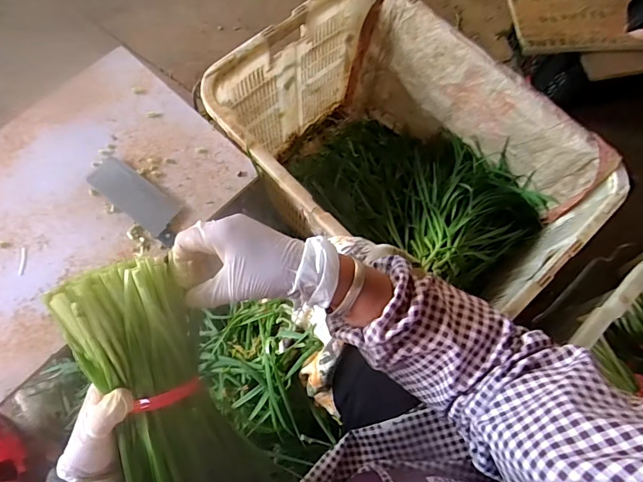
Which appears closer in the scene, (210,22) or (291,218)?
(291,218)

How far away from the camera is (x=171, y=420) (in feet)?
1.137

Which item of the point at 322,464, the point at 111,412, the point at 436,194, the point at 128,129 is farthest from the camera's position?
the point at 436,194

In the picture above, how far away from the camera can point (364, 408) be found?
0.542 m

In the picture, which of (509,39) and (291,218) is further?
(509,39)

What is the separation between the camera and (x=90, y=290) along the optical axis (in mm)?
318

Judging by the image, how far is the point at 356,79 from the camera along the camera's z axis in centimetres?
107.5

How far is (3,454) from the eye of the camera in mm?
615

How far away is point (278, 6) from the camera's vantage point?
1.292m

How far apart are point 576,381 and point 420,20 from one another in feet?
2.433

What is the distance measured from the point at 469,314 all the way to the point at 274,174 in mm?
431

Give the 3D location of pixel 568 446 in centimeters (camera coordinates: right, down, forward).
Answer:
(15.1, 12.7, 26.3)

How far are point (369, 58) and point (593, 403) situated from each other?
2.926 feet

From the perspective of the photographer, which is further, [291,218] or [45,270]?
[291,218]

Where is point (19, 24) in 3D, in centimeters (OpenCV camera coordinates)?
(-91.3, -65.0, 123.3)

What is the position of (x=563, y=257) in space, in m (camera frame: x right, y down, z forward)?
(0.383, 0.029, 0.697)

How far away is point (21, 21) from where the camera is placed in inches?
48.60

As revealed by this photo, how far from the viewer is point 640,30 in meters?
0.930

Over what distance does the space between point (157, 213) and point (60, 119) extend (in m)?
0.275

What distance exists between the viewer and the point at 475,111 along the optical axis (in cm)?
88.0

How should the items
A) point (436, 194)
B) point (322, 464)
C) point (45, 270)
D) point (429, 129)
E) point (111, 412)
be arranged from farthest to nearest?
point (429, 129) > point (436, 194) > point (45, 270) > point (322, 464) > point (111, 412)

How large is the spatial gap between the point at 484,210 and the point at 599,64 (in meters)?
0.436

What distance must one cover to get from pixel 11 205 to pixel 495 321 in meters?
0.782
